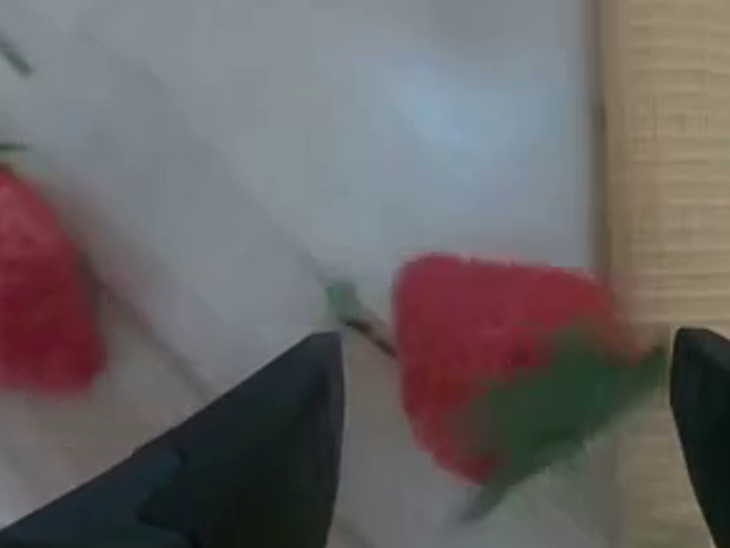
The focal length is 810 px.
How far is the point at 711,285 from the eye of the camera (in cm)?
12.0

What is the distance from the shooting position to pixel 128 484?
0.224ft

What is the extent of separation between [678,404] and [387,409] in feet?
0.153

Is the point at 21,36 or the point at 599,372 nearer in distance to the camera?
the point at 599,372

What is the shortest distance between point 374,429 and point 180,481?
0.066 meters

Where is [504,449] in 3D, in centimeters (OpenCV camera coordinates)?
(2.1, 2.6, 12.1)

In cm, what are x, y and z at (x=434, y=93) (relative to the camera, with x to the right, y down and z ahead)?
(1.2, -3.0, 13.4)

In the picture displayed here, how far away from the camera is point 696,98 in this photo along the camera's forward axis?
0.122 meters

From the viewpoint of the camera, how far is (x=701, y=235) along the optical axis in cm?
12.1

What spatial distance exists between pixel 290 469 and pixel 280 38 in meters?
0.081

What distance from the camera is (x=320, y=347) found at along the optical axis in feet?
0.335

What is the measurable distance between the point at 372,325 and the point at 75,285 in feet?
0.148

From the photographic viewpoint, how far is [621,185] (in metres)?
0.124

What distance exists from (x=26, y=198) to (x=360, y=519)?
0.227 ft

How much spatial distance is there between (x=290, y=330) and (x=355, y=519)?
0.031 meters

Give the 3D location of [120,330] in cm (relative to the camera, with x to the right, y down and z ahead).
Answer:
(-3.9, 0.9, 13.5)

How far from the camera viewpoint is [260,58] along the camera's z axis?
0.136 meters

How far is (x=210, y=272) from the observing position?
0.441 feet

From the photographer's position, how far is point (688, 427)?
99mm
